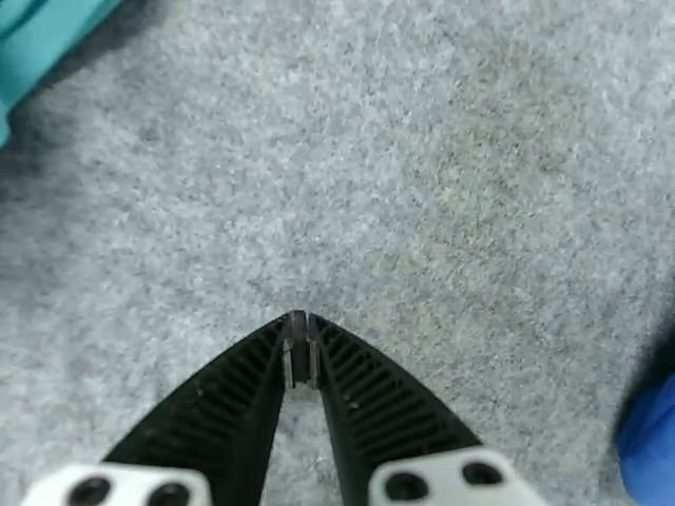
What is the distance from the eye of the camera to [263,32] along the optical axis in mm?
129

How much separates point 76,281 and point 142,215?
0.93 inches

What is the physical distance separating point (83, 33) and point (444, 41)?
0.096m

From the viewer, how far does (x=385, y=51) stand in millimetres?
136

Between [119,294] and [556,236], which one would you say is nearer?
[119,294]

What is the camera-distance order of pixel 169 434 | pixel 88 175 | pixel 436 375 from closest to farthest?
1. pixel 169 434
2. pixel 88 175
3. pixel 436 375

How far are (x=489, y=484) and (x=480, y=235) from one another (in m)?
0.084

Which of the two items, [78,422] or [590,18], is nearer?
[78,422]

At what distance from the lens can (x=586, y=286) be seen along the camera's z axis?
153 mm

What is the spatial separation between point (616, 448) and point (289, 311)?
119mm

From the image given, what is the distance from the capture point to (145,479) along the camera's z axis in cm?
7.2

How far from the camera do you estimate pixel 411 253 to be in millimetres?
141

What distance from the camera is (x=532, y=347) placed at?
15.0cm

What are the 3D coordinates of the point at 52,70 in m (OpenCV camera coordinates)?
(-0.067, -0.044, 0.119)

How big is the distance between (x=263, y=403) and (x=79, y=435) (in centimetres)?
6.0

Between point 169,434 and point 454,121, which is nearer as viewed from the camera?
point 169,434

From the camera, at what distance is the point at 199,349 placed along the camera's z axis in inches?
5.12

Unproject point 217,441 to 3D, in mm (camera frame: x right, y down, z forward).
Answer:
(-19, 34, 84)

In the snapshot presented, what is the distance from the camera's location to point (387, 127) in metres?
0.137

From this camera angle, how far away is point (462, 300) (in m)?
0.145

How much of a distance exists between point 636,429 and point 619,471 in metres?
0.019

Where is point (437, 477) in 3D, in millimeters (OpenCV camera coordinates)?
(17, 35, 73)

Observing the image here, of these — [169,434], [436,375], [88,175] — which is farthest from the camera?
[436,375]
